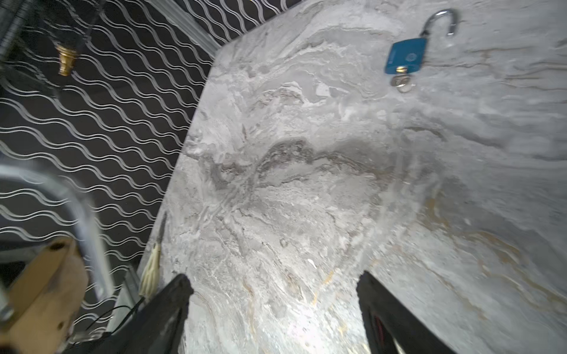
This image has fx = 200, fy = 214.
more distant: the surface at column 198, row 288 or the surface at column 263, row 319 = the surface at column 198, row 288
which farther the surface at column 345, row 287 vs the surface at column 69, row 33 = the surface at column 69, row 33
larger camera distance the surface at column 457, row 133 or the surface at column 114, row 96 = the surface at column 114, row 96
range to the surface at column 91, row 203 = 531 millimeters
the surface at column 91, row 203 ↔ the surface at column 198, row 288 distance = 399 millimeters
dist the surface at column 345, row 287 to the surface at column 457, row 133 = 188 millimeters
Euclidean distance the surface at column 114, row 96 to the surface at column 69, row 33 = 145 millimeters
